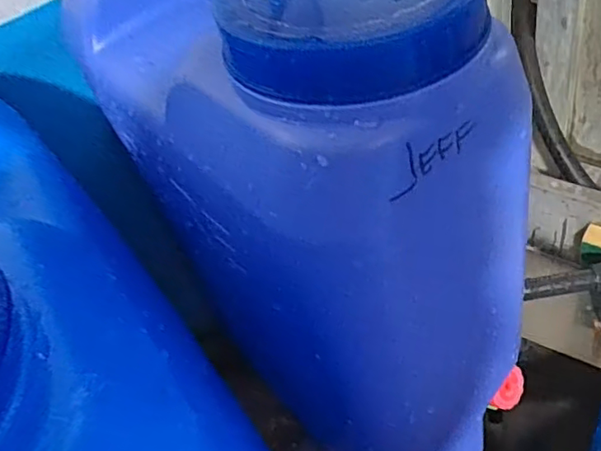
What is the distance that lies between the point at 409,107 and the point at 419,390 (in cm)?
21.2

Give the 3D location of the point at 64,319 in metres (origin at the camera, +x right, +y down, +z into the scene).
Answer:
(-0.070, 0.029, 0.211)

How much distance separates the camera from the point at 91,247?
28.3 centimetres

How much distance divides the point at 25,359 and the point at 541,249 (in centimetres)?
58.9

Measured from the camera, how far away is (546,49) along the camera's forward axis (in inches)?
25.01

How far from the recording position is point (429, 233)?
294 mm

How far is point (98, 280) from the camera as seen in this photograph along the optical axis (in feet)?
0.83

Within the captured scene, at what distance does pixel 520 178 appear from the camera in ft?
1.04

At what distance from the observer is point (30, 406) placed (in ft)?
0.57

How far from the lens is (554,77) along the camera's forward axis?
0.65 meters

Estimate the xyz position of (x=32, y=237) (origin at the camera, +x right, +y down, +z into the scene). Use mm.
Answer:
(-95, 4, 250)

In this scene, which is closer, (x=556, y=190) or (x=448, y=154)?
(x=448, y=154)

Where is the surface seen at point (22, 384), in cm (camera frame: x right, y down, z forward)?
(-6.8, 4.0, 17.6)

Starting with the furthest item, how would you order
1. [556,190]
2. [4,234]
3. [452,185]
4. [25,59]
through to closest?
1. [556,190]
2. [25,59]
3. [452,185]
4. [4,234]

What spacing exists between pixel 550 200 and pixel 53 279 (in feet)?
1.70

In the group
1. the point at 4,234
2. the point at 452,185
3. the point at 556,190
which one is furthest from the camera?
the point at 556,190

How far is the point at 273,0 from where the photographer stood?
0.26 meters

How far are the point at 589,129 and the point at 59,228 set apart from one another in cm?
60.3

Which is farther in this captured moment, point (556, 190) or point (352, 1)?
point (556, 190)

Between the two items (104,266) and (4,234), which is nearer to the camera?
(4,234)

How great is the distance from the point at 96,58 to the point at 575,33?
1.569 feet

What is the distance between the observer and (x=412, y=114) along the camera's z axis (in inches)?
9.55

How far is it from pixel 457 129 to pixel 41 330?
16.9cm
